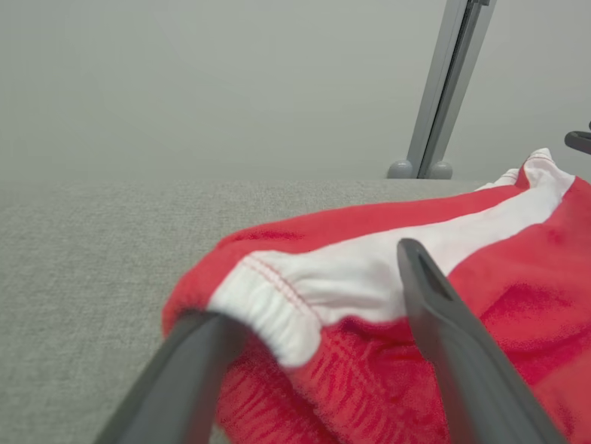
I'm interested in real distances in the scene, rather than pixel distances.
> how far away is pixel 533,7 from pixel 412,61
17.5 centimetres
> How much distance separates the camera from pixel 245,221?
22.7 centimetres
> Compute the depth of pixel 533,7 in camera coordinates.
45.2 centimetres
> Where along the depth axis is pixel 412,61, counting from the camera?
49.3 centimetres
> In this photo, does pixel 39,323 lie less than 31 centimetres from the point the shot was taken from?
yes
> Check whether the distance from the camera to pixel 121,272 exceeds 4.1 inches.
yes
